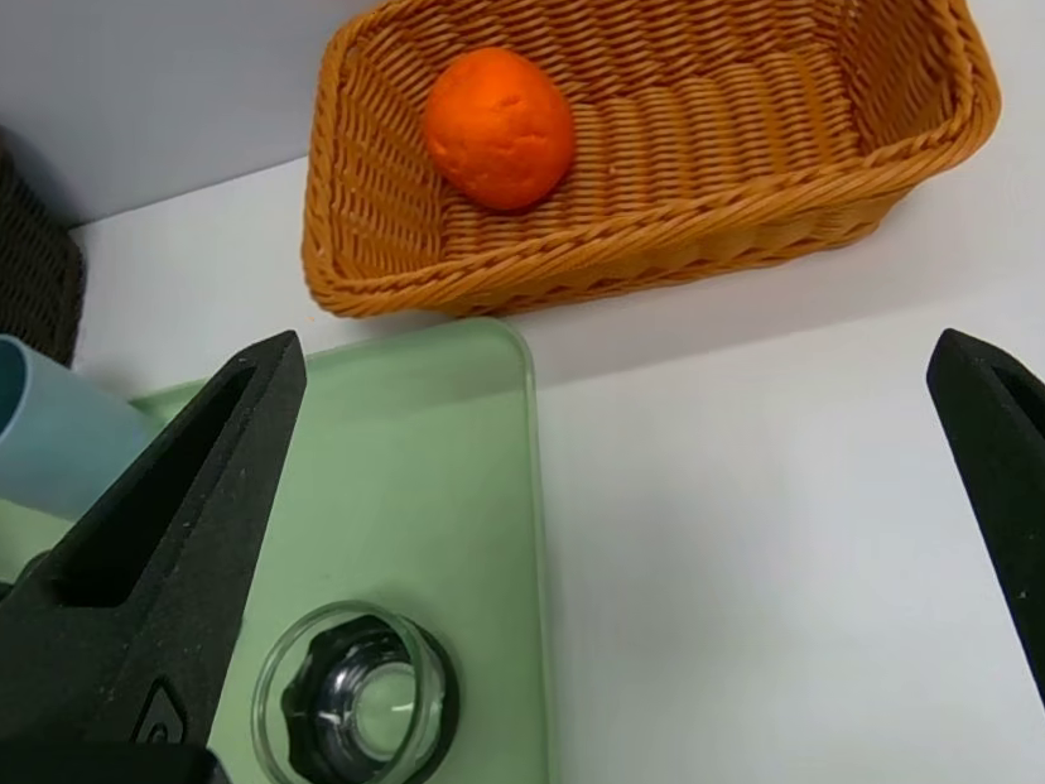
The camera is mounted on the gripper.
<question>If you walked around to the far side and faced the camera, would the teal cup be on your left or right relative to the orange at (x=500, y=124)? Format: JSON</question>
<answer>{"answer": "right"}</answer>
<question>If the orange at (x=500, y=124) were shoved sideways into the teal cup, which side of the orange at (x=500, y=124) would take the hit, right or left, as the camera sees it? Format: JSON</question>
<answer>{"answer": "left"}</answer>
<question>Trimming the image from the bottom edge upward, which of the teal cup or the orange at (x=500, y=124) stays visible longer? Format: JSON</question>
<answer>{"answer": "the orange"}</answer>
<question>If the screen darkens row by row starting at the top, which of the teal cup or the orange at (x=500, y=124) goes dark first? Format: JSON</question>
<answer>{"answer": "the orange"}</answer>
